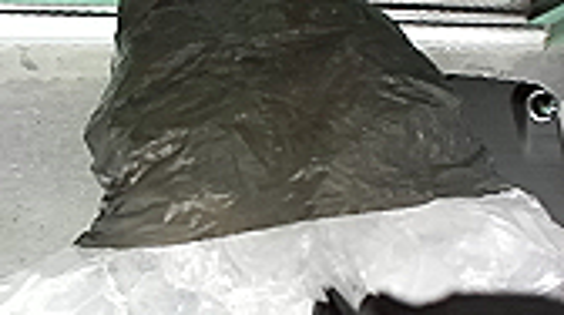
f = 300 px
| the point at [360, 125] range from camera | 17 centimeters. |
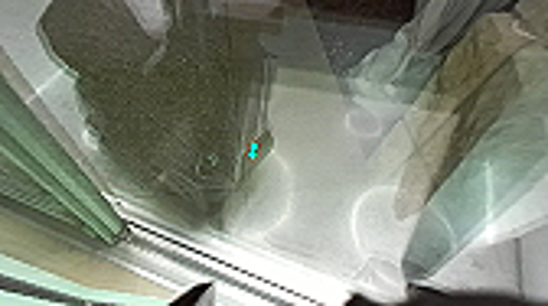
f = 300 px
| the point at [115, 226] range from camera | 118 centimeters. |
